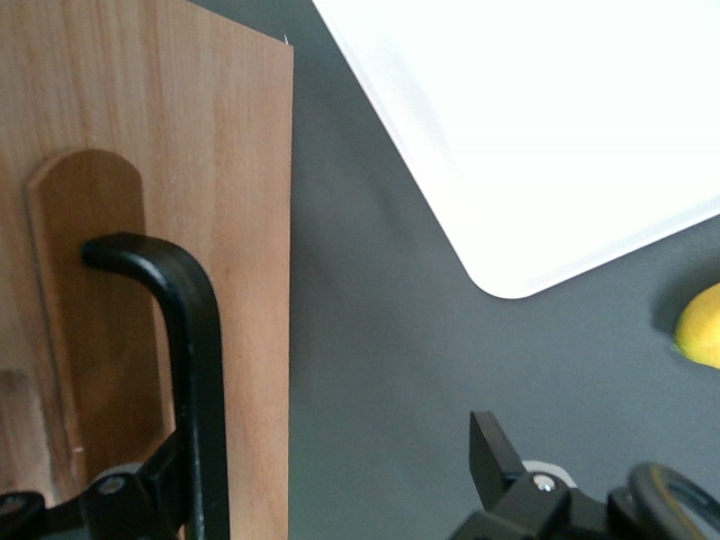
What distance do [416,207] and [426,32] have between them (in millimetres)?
129

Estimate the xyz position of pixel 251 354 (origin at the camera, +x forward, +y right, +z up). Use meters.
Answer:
(0.189, -0.050, -0.037)

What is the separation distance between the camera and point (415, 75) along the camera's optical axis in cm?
32.3

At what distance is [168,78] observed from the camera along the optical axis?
0.426 feet

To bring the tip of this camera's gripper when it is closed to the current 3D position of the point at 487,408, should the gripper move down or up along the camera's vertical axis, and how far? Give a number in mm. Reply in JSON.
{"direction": "down", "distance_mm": 68}

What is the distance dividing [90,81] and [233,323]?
9.7 cm

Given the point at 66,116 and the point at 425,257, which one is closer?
the point at 66,116

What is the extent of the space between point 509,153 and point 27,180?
29.0cm

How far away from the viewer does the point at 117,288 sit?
122 mm

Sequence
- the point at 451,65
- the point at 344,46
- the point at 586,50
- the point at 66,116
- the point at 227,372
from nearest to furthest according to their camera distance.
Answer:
the point at 66,116 → the point at 227,372 → the point at 586,50 → the point at 451,65 → the point at 344,46

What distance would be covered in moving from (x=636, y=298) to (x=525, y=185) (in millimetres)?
115

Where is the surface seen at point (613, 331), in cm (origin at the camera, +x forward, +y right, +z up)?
(32.3, 18.6, -4.6)

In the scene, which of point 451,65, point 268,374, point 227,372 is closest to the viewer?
point 227,372

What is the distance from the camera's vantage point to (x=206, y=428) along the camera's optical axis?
0.375 ft

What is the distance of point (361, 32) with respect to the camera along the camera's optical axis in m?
0.329

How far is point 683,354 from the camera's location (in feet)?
1.017

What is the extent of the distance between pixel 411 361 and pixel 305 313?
0.365 ft

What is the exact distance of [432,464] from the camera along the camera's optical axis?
41.3 centimetres

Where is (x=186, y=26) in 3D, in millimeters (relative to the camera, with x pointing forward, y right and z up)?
(134, -56, 76)

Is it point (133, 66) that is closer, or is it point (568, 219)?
point (133, 66)

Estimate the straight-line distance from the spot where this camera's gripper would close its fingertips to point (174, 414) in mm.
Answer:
60

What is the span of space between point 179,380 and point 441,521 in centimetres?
40.6

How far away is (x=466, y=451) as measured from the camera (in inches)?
15.56

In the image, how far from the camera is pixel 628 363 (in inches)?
12.80

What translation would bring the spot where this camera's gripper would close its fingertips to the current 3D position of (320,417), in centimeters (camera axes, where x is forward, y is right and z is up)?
(29.4, -3.7, -10.0)

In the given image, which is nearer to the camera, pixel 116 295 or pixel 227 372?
pixel 116 295

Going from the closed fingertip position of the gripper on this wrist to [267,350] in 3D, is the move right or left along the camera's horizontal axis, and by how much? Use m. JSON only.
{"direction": "left", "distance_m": 0.036}
